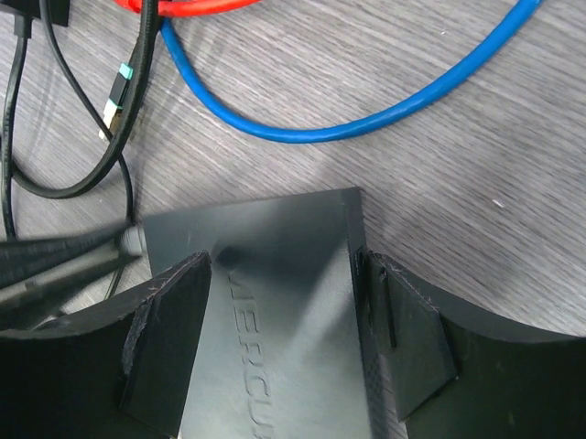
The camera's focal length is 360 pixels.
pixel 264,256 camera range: 14 cm
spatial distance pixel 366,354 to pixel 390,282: 3 cm
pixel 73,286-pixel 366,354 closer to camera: Pixel 366,354
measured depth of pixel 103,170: 19 cm
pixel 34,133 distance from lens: 23 cm
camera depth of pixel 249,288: 15 cm
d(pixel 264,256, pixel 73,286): 10 cm
